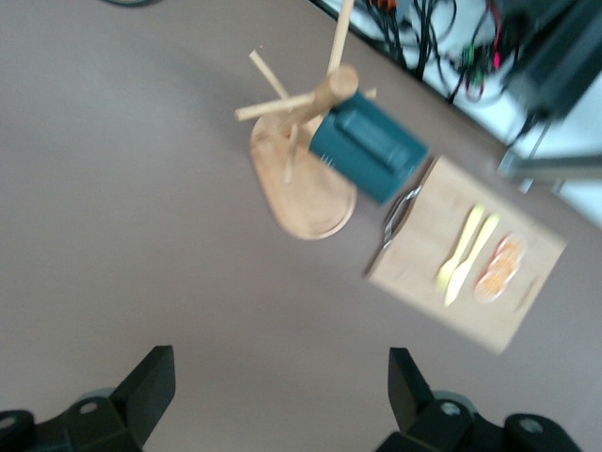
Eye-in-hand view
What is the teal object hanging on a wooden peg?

It looks like a cup or mug.

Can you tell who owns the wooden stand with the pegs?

No, I can't tell from the photo.

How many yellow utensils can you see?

I can see two yellow utensils.

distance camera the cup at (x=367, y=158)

about 331 millimetres

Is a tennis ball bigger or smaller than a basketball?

A tennis ball is smaller than a basketball.

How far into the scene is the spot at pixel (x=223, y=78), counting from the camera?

about 536 millimetres

